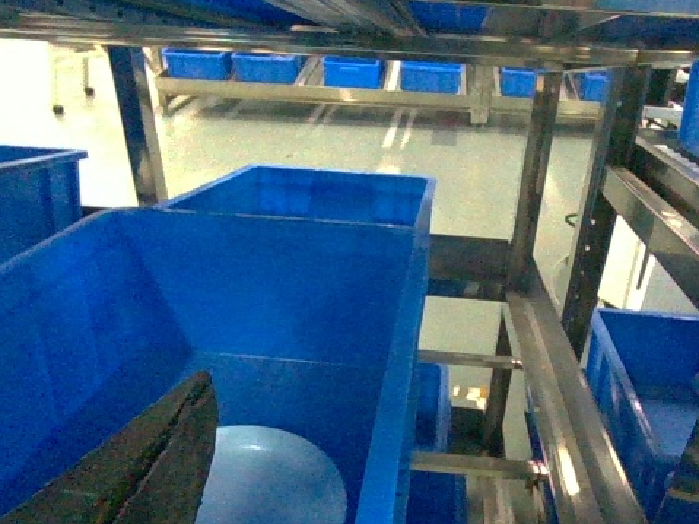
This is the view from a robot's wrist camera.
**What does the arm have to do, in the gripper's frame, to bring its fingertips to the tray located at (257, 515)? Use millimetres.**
left by 124 millimetres, down by 314 millimetres, forward by 204 millimetres

